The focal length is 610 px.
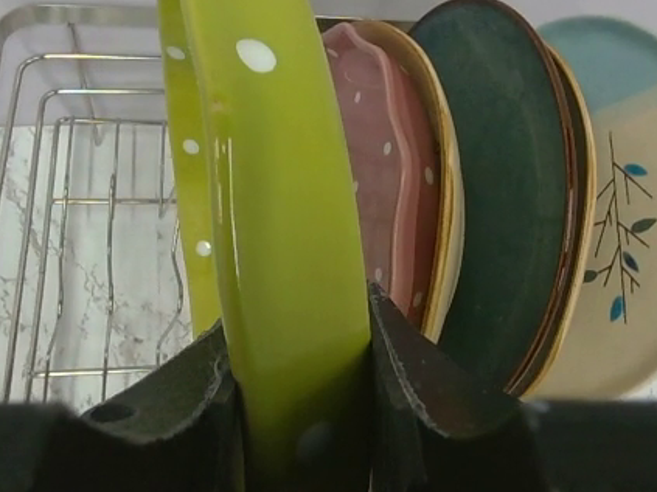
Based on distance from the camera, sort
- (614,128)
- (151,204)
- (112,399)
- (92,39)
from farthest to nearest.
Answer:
(151,204) > (92,39) > (614,128) > (112,399)

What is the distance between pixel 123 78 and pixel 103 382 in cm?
19.4

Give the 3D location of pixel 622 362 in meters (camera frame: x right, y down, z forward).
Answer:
(0.133, 0.053, 0.280)

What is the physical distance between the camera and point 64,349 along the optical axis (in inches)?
14.51

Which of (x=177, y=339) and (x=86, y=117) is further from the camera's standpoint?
(x=86, y=117)

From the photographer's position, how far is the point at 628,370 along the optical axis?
27.7cm

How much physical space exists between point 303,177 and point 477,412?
4.6 cm

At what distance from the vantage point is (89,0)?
33.2 centimetres

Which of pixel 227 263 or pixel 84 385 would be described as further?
pixel 84 385

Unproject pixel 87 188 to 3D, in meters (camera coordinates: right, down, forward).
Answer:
(-0.165, -0.039, 0.411)

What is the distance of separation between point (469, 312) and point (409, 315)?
45 mm

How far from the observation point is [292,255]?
0.097 m

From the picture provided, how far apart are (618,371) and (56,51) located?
0.359 metres

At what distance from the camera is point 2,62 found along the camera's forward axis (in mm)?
364

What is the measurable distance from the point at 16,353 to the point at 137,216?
11.2 centimetres

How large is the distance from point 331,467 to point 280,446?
0.012m

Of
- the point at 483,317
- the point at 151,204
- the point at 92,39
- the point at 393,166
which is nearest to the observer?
the point at 393,166

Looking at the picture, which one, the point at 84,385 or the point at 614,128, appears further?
the point at 84,385

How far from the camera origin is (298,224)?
0.322 ft

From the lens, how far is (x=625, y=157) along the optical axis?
285 millimetres

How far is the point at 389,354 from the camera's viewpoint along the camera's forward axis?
0.322ft

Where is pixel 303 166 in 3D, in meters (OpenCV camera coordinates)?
(-0.004, -0.013, 0.100)

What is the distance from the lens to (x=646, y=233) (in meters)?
0.274
